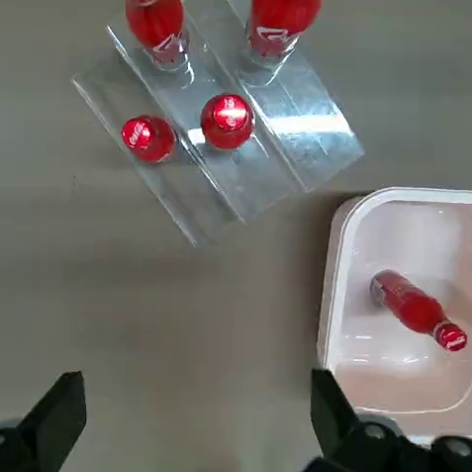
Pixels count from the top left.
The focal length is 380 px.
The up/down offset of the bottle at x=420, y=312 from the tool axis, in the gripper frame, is 7 cm down.
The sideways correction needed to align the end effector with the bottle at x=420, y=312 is 26 cm to the right.
